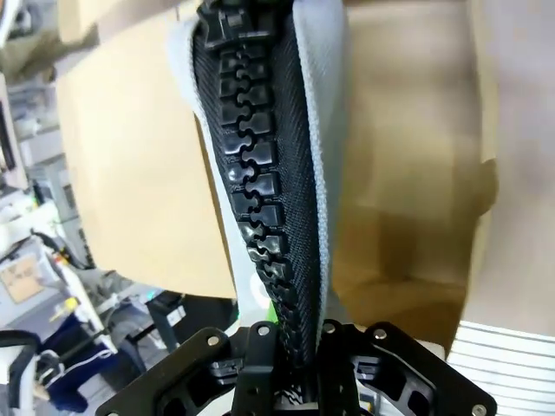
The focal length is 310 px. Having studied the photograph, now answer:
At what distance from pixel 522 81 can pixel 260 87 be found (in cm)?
18.8

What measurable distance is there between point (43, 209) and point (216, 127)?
5.814 ft

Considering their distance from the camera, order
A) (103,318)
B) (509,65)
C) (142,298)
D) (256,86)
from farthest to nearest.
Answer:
1. (142,298)
2. (103,318)
3. (509,65)
4. (256,86)

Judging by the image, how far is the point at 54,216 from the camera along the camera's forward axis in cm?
138.8

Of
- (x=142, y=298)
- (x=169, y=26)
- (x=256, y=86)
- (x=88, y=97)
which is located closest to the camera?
(x=256, y=86)

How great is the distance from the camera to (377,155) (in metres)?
0.232

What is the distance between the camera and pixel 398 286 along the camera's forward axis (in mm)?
254

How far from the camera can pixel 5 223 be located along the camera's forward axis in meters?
1.178

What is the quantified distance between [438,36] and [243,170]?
7.15 inches

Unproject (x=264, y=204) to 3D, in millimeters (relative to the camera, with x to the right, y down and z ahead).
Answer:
(-3, -3, 81)

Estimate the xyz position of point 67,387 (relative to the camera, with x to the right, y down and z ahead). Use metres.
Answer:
(-1.389, 1.147, 1.523)

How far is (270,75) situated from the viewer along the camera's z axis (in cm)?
7.4

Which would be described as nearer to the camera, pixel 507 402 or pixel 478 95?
pixel 478 95

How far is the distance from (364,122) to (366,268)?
0.434 ft

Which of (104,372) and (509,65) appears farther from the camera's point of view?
(104,372)

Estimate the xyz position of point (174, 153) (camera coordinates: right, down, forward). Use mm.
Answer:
(-77, -45, 225)

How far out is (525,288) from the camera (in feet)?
0.640

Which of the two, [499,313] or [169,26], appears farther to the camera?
[499,313]

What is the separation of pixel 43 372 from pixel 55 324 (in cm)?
36.1

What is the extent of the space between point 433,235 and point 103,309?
197.5 centimetres

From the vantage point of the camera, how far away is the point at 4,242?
116.1 centimetres

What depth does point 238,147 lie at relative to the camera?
0.078 m

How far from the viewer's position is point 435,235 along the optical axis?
229mm
